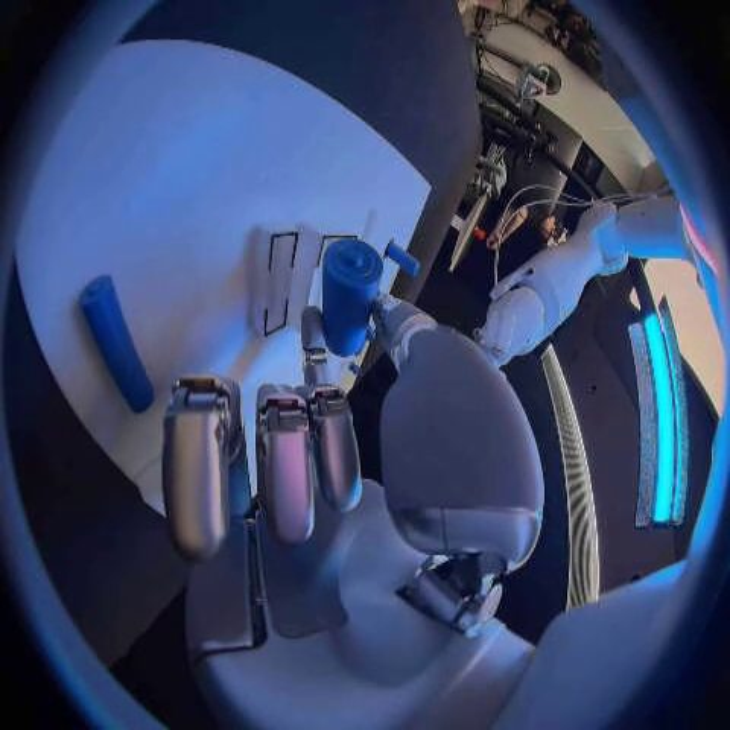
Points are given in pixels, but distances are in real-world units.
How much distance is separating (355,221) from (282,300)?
0.089 m

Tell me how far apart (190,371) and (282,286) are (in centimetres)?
7.2

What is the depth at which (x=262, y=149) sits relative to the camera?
0.236 ft

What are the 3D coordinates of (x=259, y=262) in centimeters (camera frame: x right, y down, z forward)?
(-6.0, -4.9, 10.9)

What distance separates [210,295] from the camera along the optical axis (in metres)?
0.092

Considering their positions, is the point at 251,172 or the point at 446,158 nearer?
the point at 251,172

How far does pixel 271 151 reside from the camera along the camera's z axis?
7.6 cm

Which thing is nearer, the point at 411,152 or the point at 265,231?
the point at 265,231

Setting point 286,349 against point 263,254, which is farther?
point 286,349

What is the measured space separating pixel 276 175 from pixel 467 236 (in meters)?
1.604

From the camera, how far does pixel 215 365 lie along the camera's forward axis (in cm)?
11.6

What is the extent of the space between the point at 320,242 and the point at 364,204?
0.069 metres

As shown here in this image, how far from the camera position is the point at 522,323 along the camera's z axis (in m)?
0.274

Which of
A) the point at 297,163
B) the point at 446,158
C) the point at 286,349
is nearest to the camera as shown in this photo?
the point at 297,163

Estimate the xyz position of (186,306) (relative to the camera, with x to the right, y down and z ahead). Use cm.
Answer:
(-8.9, -2.3, 8.1)

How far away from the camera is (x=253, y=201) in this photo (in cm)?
8.5

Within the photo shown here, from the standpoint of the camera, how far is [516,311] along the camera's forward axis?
0.276m

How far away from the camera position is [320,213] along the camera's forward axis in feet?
0.419

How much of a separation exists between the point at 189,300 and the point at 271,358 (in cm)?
8.7

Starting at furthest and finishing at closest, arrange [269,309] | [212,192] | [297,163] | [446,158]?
1. [446,158]
2. [269,309]
3. [297,163]
4. [212,192]

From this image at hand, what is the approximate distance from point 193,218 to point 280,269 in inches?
2.20

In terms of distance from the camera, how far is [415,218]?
278mm

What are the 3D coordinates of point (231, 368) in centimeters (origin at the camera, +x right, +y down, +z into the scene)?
(-9.2, 0.3, 13.1)
